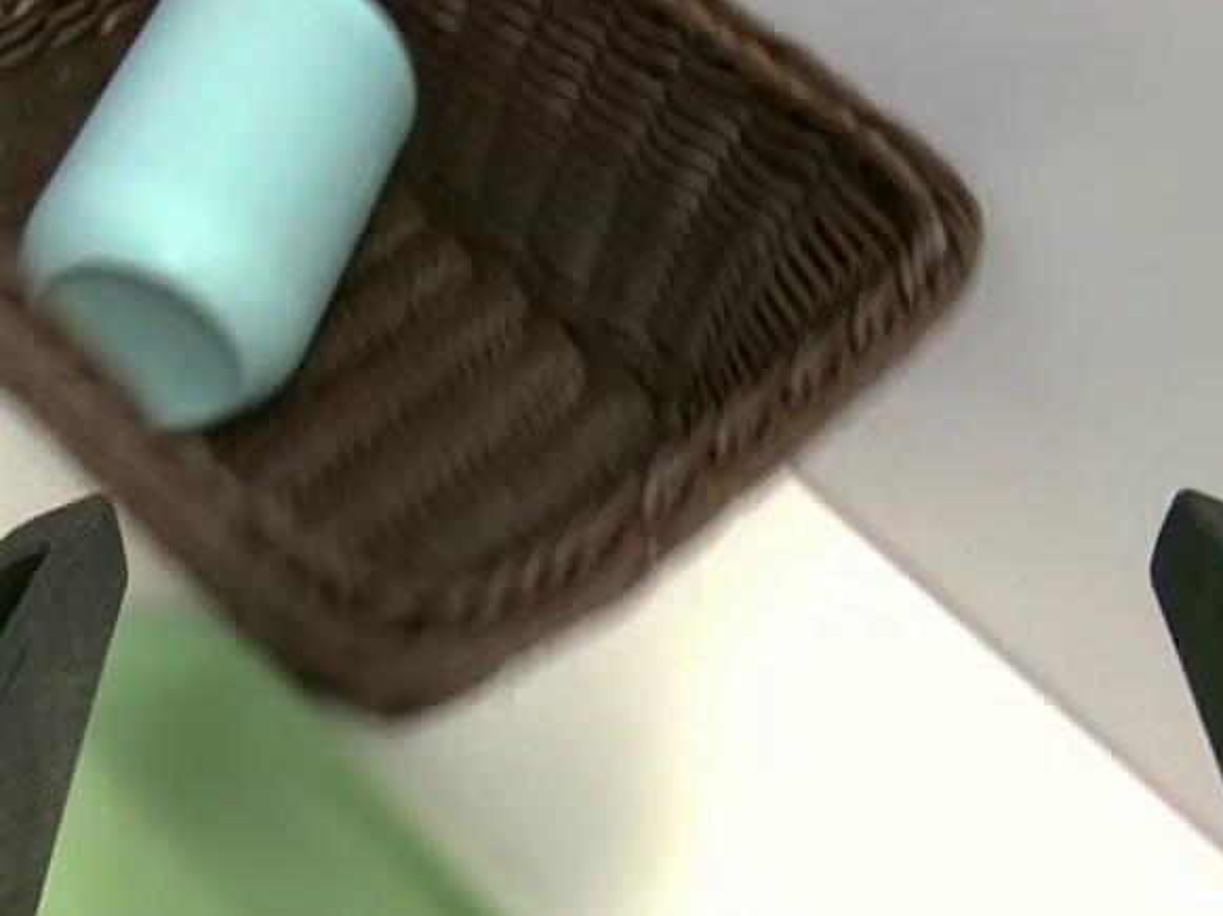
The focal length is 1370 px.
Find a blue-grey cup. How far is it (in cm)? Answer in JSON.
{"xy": [224, 175], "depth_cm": 30.1}
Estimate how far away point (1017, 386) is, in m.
0.332
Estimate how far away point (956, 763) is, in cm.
35.5
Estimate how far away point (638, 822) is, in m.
0.325
